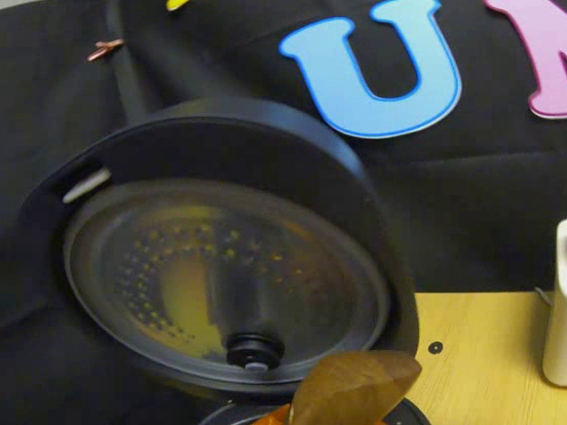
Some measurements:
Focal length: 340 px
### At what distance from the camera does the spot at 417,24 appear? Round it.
48 cm or so.

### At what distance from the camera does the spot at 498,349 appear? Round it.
37 cm or so.

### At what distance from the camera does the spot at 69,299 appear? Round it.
18 cm or so.

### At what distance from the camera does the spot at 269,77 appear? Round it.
64 cm or so.

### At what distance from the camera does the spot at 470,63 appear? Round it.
45 cm or so.

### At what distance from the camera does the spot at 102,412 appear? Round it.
74 cm or so.

